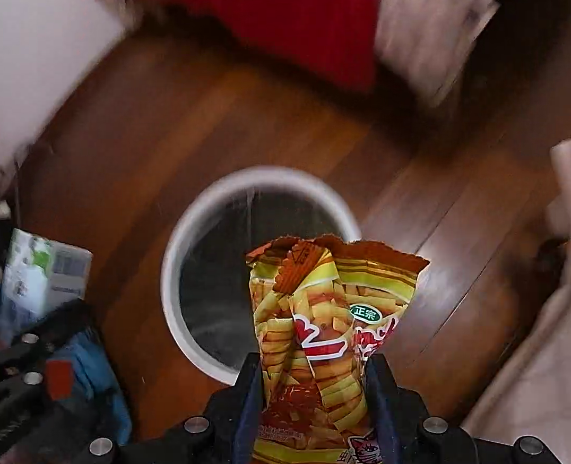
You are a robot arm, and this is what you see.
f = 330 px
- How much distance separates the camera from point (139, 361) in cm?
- 66.5 centimeters.
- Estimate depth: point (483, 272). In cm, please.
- 50.7 centimeters.
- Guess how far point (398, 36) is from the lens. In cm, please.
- 42.8 centimeters.
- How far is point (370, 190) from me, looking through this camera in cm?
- 63.1 centimeters.
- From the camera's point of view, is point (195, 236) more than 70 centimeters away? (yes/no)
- No.
